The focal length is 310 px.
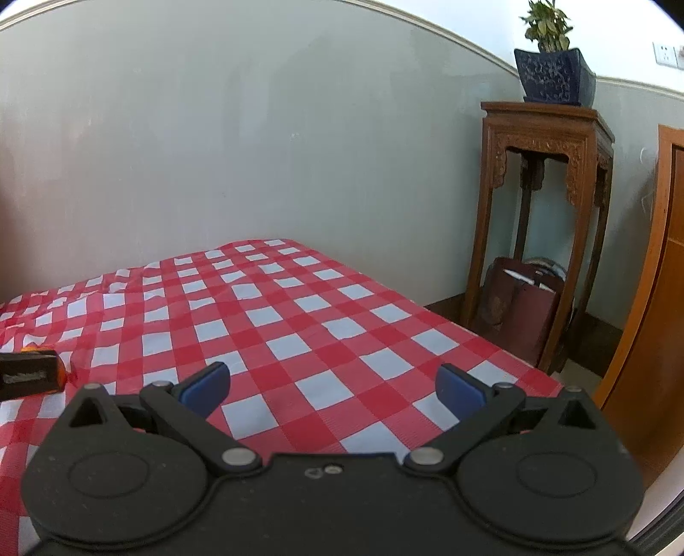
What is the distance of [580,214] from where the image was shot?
0.502 meters

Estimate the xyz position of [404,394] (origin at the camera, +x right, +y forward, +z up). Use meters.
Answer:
(0.048, 0.204, -0.070)

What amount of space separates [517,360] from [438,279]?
2.195 feet

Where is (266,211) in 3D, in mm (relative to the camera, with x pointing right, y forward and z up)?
(-123, 568, 145)

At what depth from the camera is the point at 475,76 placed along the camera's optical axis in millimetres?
709

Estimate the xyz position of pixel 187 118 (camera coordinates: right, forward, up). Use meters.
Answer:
(-0.244, 0.436, 0.287)

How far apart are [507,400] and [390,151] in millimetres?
679

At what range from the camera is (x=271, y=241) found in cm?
56.2

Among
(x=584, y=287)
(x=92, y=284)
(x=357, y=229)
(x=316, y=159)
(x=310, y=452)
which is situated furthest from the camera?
(x=584, y=287)

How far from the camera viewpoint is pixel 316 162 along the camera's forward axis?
1.908ft

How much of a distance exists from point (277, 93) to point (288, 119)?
0.058 metres

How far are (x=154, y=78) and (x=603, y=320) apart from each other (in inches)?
51.31

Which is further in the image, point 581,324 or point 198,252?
point 581,324

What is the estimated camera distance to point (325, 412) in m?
0.192

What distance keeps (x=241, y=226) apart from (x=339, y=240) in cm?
21.2

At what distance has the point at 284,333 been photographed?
0.283m

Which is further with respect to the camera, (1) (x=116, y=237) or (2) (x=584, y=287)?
(2) (x=584, y=287)

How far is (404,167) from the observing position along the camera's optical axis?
0.690 m

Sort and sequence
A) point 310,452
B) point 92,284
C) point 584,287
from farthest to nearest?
point 584,287, point 92,284, point 310,452

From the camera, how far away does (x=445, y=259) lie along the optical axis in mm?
866

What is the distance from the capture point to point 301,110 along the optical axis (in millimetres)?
529

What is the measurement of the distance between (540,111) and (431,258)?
0.485 meters

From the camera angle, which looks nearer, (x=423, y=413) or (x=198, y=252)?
(x=423, y=413)
